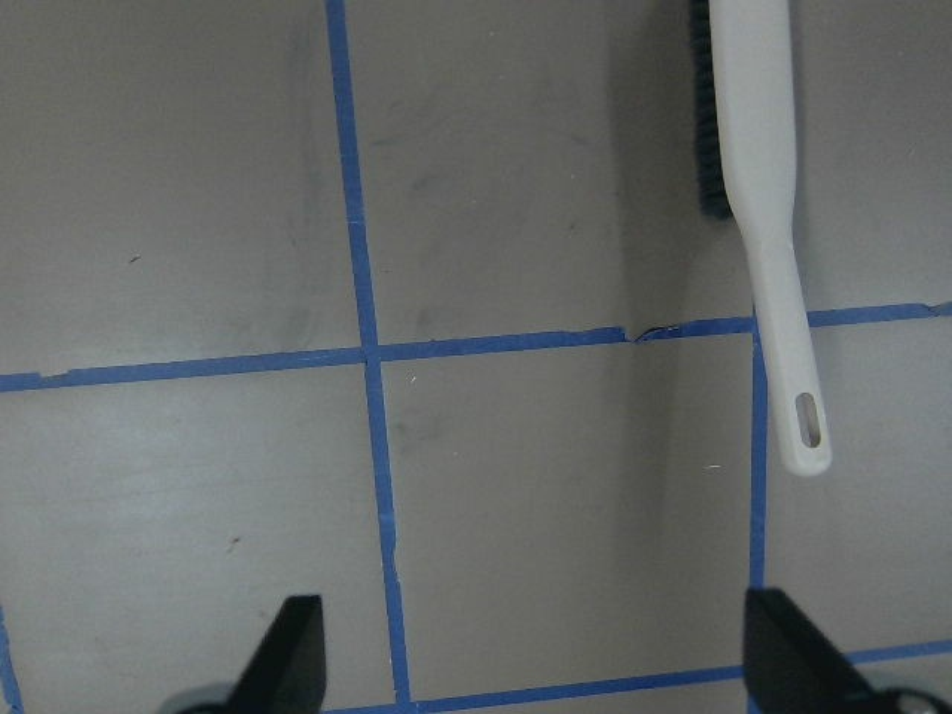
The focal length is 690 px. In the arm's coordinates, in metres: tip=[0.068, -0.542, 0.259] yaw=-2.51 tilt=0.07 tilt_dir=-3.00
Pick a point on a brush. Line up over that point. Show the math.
Brush: pixel (760, 194)
Spot straight below the gripper: (472, 398)
Error right in the image ≈ 0.148 m
Error up in the image ≈ 0.115 m
Image right, in the arm's axes = (cos(yaw), sin(yaw)) = (cos(-2.51), sin(-2.51)) = (-0.807, -0.590)
Image up, in the arm's axes = (-sin(yaw), cos(yaw)) = (0.590, -0.807)
Move = error right * image right + error up * image up = 0.148 * (-0.807, -0.590) + 0.115 * (0.590, -0.807) = (-0.052, -0.180) m
Goal = tip + move = (0.068, -0.542) + (-0.052, -0.180) = (0.016, -0.722) m
Length of the move = sqrt((-0.052)^2 + (-0.180)^2) = 0.187 m
Already lined up (within 0.02 m)? 0.187 >= 0.02, so no
